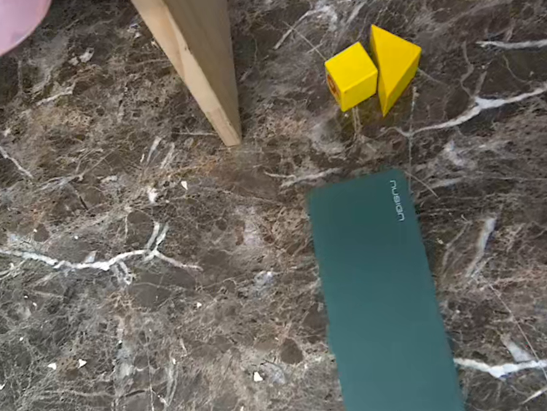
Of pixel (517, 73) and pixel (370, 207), pixel (517, 73) is lower.
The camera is 31 centimetres above the countertop.
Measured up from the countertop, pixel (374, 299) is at 2 centimetres.
